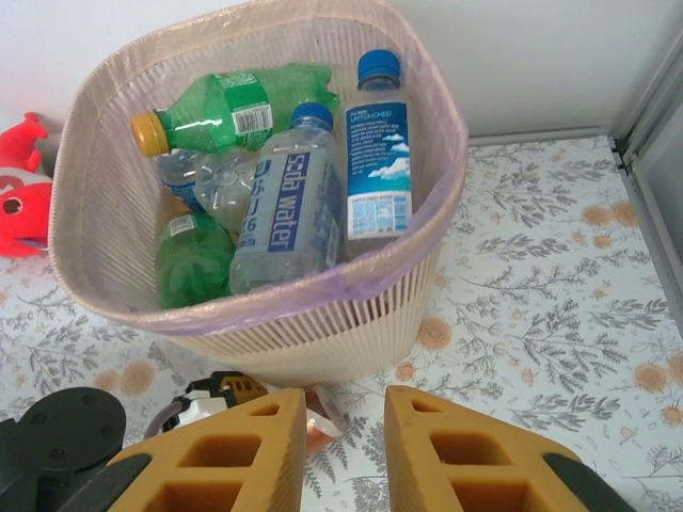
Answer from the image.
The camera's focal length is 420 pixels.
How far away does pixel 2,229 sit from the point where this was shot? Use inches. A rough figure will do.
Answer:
22 inches
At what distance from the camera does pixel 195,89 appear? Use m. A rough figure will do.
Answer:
0.30 metres
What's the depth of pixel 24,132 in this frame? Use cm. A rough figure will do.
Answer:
63 centimetres
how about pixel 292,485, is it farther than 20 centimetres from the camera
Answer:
No
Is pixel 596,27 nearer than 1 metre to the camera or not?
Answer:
Yes
